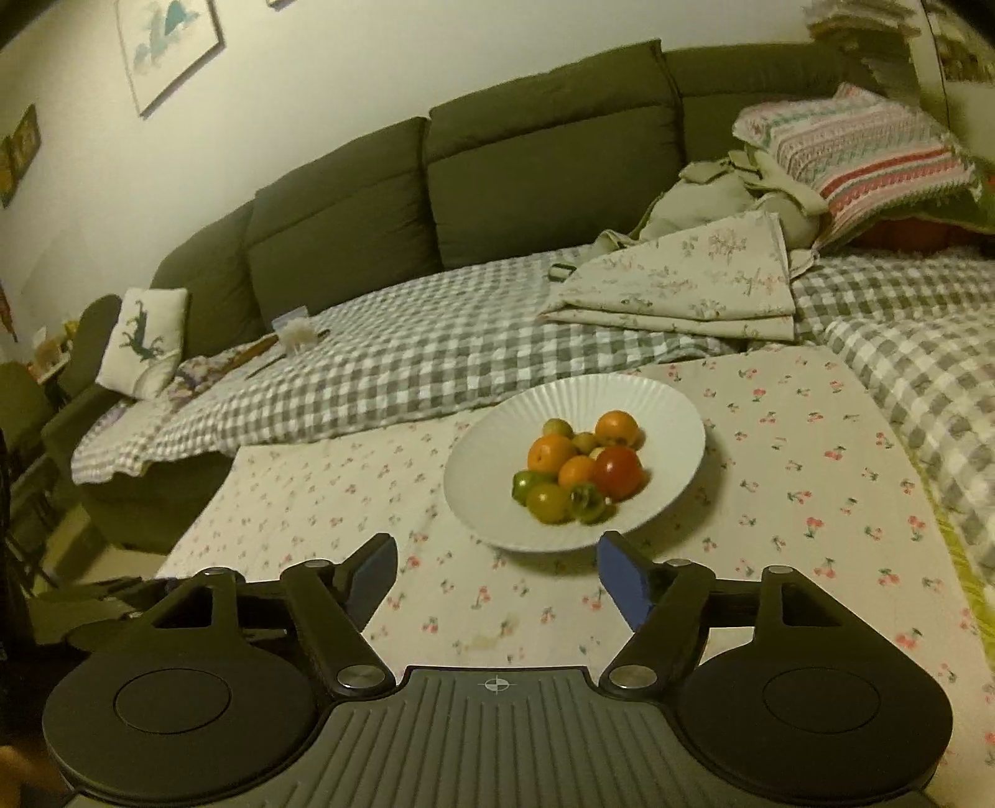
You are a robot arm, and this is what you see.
If someone blew on the white ribbed plate at x=672, y=436 from the side facing away from the middle of the photo, which way would it drift in the image, left or right?
Answer:
left
Which side of the image centre has room free of the white ribbed plate at x=672, y=436, right or left?
Answer:
left
